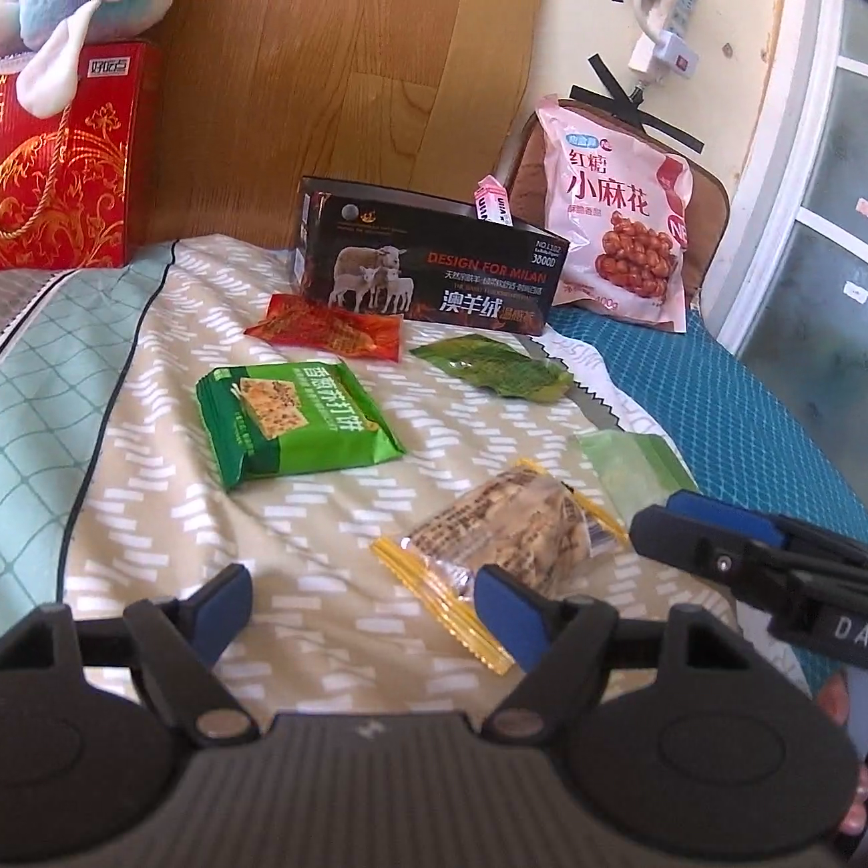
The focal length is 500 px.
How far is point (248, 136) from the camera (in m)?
0.397
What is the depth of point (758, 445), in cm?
31.9
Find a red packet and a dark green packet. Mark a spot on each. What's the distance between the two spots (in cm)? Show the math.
Red packet: at (328, 326), depth ~ 28.8 cm
Dark green packet: at (495, 367), depth ~ 29.2 cm
Offset across the image ~ 10.4 cm
Depth offset = 29.2 - 28.8 = 0.4 cm
Straight-line distance = sqrt(offset across the image**2 + depth offset**2) = sqrt(10.4**2 + 0.4**2) = 10.4 cm
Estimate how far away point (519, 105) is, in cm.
40.0
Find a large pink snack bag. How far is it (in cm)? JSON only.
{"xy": [619, 214], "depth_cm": 41.6}
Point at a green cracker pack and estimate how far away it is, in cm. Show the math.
Position in the image: (295, 416)
Edge pixels: (207, 431), (373, 402)
Size in pixels = sqrt((373 - 207)**2 + (431 - 402)**2) = 169 px
Real size ~ 7.4 cm
Depth = focal length * real size / size in pixels = 500 * 7.4 / 169 = 21.9 cm
